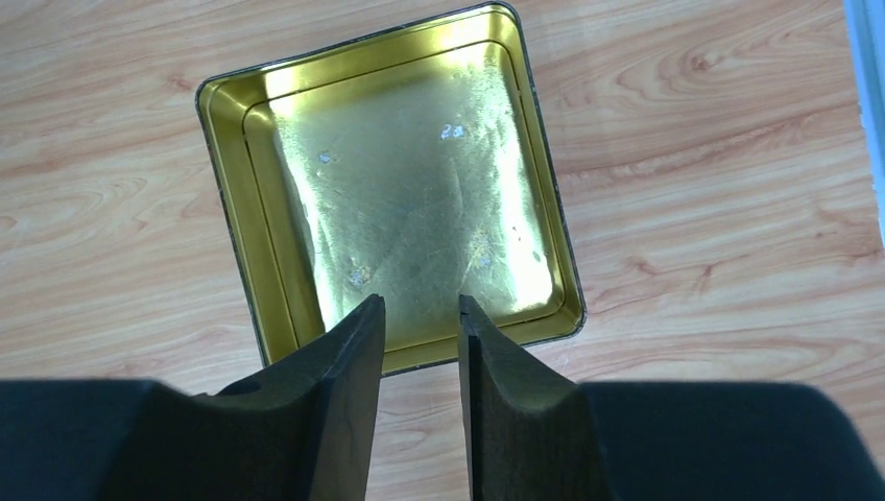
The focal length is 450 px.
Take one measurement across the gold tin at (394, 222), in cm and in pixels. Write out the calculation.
Actual span ≈ 17.6 cm
Endpoints: (352, 41), (427, 363)
Span in pixels = √((427 - 352)² + (363 - 41)²) = 331 px
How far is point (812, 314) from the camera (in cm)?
26.7
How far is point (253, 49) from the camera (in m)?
0.279
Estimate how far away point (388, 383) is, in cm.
28.5
